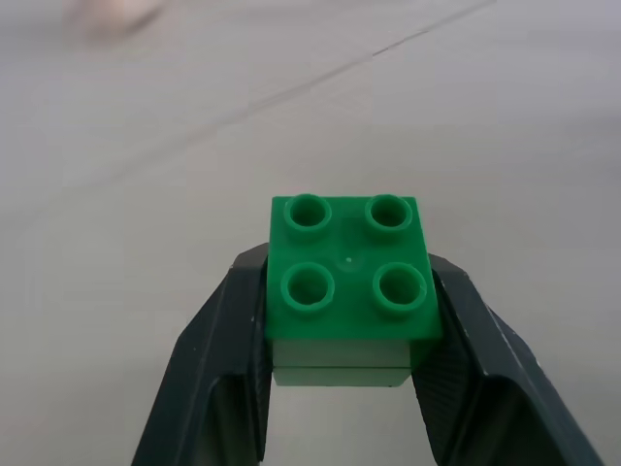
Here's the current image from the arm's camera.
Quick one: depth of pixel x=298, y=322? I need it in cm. 6.9 centimeters.
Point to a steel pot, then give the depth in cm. I can't answer that: there isn't a steel pot in the photo.
